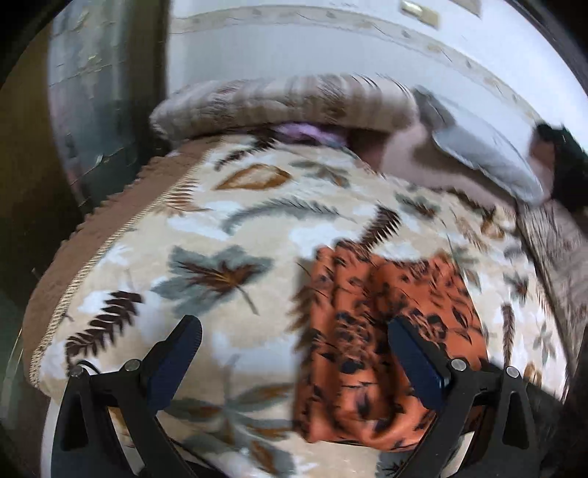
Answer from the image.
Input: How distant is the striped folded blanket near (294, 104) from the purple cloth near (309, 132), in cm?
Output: 9.5 cm
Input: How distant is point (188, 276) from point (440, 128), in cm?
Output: 74.0 cm
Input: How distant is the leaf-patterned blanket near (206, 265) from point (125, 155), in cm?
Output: 78.9 cm
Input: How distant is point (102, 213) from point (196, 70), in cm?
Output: 85.6 cm
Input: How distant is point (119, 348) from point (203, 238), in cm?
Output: 20.9 cm
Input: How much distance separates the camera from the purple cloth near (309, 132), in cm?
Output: 53.3 cm
